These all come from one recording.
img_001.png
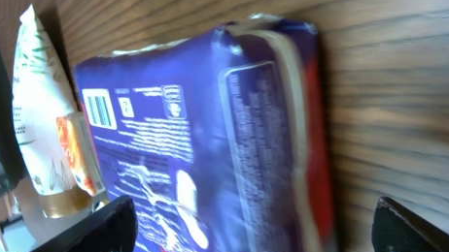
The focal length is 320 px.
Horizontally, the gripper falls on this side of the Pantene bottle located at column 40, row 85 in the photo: right
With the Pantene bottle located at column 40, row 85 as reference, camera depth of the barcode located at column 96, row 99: closer.
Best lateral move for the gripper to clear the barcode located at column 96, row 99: right.
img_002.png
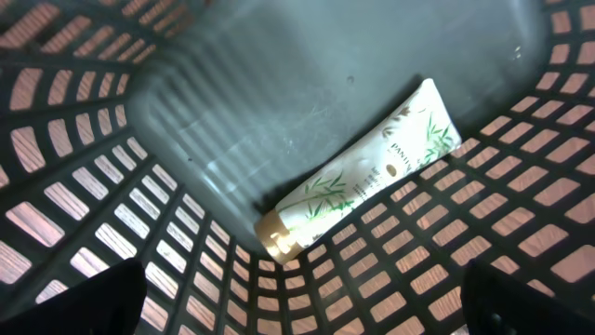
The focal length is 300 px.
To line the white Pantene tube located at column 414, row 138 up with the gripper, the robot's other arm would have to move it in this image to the left.
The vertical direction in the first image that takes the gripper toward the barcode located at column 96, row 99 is up.
